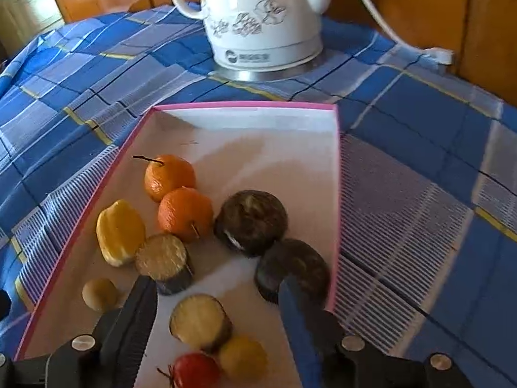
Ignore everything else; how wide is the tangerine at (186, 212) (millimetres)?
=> To fit around the tangerine at (186, 212), the fingers should spread 38 millimetres.
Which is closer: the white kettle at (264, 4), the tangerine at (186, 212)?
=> When the white kettle at (264, 4) and the tangerine at (186, 212) are compared by distance to the camera, the closer is the tangerine.
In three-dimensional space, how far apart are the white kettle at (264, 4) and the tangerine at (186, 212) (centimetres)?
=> The direct distance between the white kettle at (264, 4) and the tangerine at (186, 212) works out to 23.8 centimetres.
